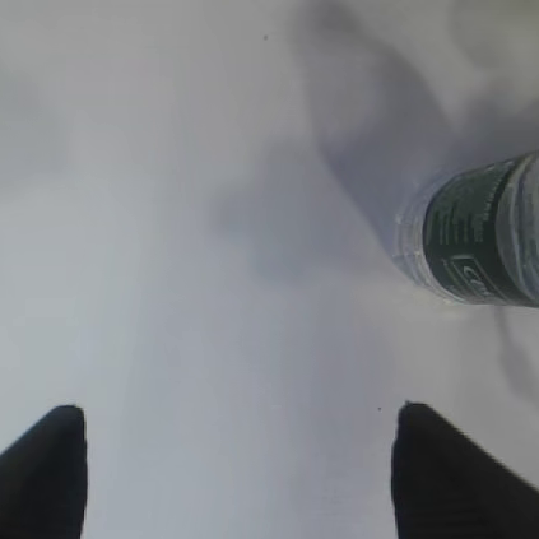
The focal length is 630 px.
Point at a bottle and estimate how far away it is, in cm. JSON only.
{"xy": [533, 229], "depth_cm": 19.3}
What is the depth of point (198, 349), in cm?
27.4
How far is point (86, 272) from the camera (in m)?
0.265
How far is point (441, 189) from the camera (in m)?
0.254
